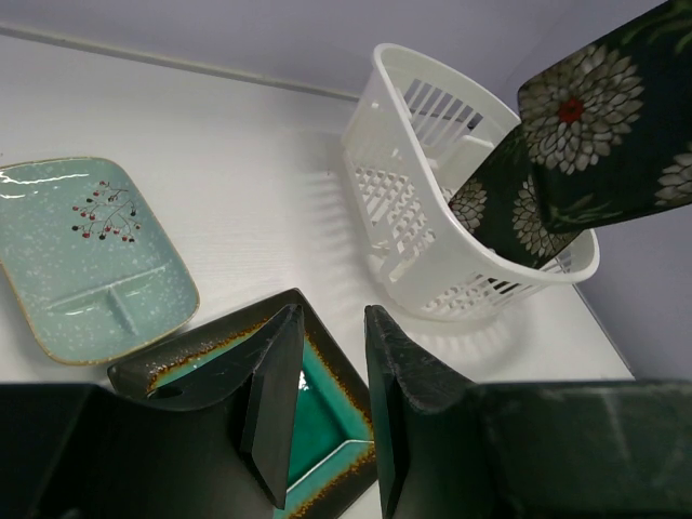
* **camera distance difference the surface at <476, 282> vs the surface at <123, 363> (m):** 0.120
